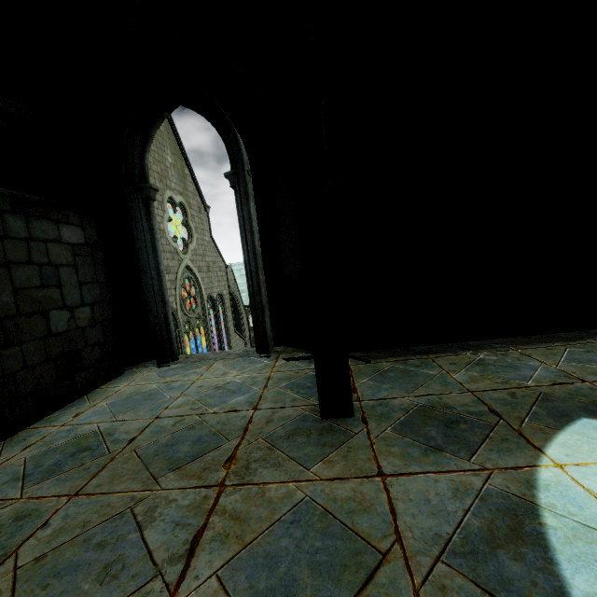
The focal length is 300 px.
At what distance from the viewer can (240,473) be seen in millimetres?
2389

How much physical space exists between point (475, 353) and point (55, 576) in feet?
16.1

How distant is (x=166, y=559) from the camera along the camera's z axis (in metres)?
1.72

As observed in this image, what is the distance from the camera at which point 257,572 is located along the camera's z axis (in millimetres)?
1585

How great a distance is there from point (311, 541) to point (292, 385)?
2.33 m

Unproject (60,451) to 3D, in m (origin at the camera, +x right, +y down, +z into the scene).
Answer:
(-2.43, 1.57, 3.05)

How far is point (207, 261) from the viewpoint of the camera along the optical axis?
78.9 ft

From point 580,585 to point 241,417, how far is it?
275cm

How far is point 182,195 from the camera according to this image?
67.9 feet

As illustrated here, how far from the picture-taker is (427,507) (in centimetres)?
186

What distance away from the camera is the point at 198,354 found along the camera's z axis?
6062mm

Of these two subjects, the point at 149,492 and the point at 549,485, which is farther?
the point at 149,492

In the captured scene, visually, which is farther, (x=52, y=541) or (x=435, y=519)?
(x=52, y=541)

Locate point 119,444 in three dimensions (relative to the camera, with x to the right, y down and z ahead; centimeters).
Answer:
(-183, 149, 305)

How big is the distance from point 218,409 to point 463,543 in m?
2.69

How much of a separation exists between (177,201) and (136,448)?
19.7 metres

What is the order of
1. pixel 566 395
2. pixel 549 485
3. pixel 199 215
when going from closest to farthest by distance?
pixel 549 485, pixel 566 395, pixel 199 215

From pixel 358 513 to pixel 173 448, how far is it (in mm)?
1860

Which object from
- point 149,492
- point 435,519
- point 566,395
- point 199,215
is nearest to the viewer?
point 435,519

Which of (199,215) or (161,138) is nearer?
(161,138)

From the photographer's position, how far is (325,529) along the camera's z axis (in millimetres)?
1793

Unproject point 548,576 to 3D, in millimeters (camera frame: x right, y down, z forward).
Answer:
(1171, 1306, 1400)

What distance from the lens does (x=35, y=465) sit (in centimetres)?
286
